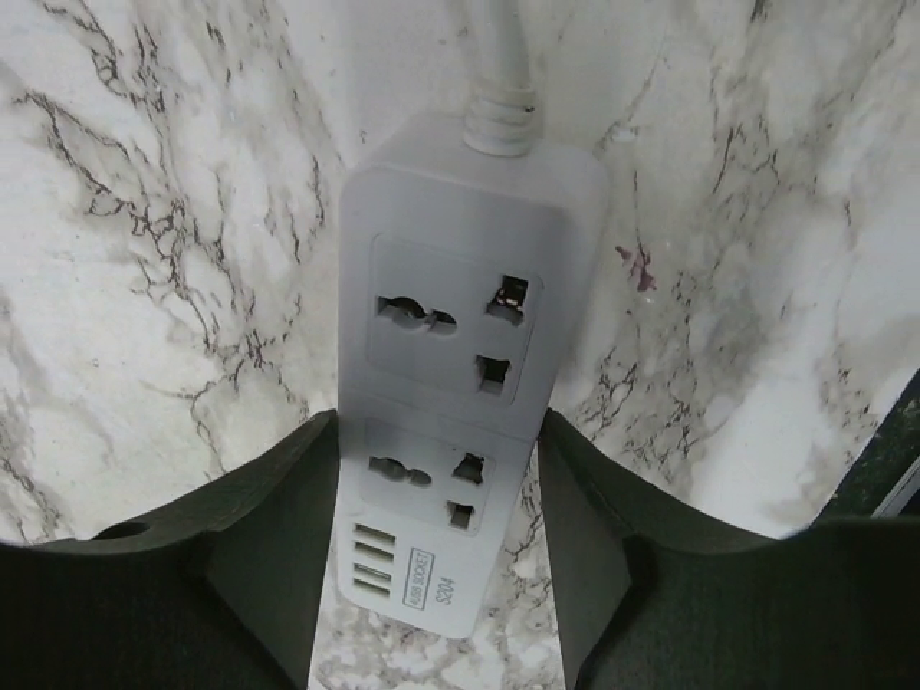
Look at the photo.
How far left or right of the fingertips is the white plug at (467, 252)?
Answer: Right by 7 mm
